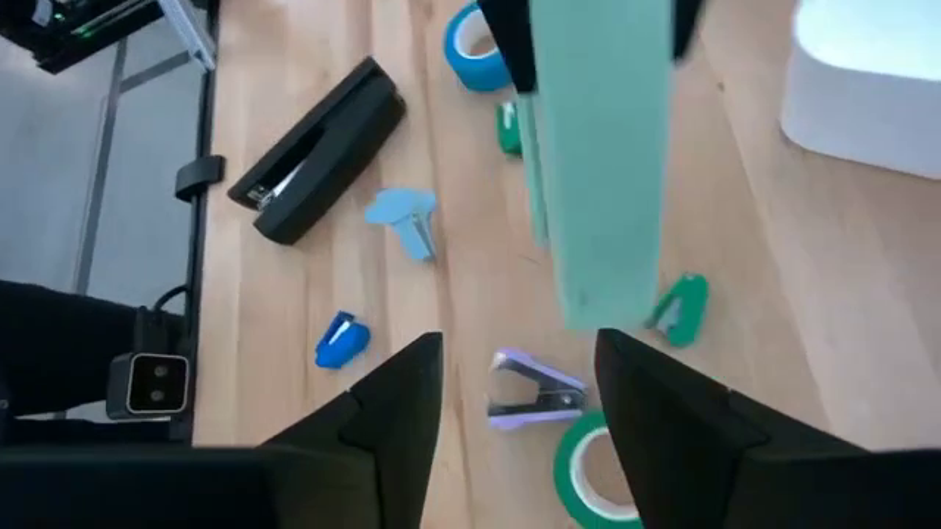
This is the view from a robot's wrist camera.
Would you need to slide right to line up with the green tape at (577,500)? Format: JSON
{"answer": true}
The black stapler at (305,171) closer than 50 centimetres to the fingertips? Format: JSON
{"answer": true}
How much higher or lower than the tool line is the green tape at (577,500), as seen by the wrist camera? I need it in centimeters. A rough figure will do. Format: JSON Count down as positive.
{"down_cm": 13}
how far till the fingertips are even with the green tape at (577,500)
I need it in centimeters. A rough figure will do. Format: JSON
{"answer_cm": 8}
